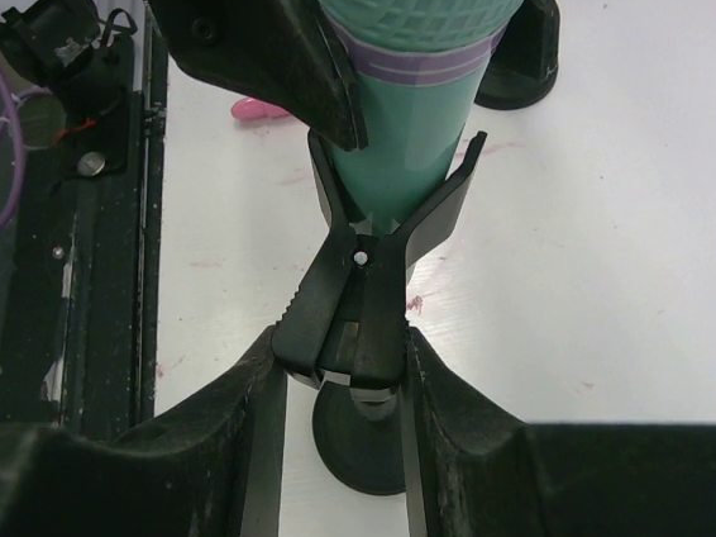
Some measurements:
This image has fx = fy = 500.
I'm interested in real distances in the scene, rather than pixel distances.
Between the spot at pixel (686, 114) and the spot at pixel (72, 362), the distance is 24.7 in.
The estimated depth of the spot at pixel (426, 86) from the camera is 3.6 in.
The distance from the camera to the spot at pixel (72, 362) is 17.5 in.
The depth of the spot at pixel (10, 494) is 1.4 in.
Of the spot at pixel (244, 180) and the spot at pixel (90, 483), the more distant from the viewpoint is the spot at pixel (244, 180).
The direct distance between the spot at pixel (10, 494) and the spot at pixel (426, 86) works out to 3.3 in.
The distance from the camera to the spot at pixel (686, 114) is 18.9 in.
In camera coordinates, the spot at pixel (272, 366) has a depth of 4.6 in.
